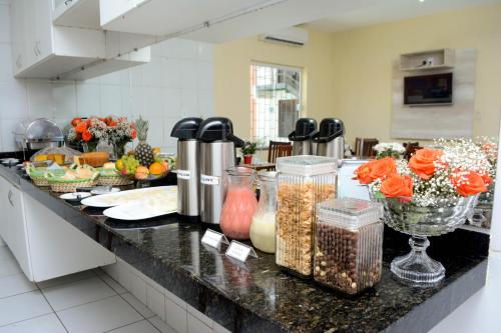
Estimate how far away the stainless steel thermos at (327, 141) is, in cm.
130.7
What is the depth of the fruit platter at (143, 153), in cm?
172.9
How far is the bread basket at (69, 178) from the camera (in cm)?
163.3
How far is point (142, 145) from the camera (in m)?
1.85
